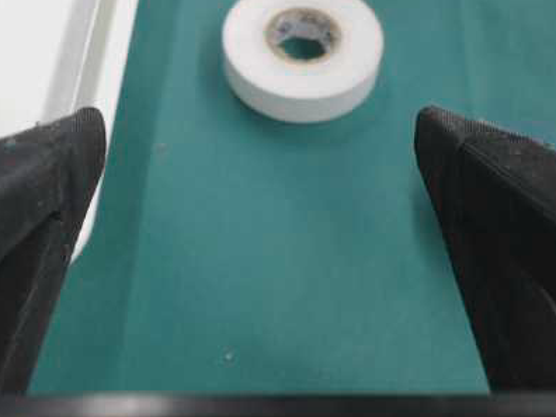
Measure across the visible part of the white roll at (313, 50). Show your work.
Actual size ≈ 7.4 cm
Edges: (223, 50), (382, 50)
Size in pixels = 382 - 223 = 159 px
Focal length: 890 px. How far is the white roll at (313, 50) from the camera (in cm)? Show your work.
Depth = focal length · actual size / size in pixels = 890 · 7.4 / 159 = 41.4 cm
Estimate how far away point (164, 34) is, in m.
0.45
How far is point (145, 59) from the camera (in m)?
0.44
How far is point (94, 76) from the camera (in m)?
0.40
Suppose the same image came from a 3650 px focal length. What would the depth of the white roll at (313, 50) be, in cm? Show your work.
Depth = focal length · actual size / size in pixels = 3650 · 7.4 / 159 = 169.9 cm
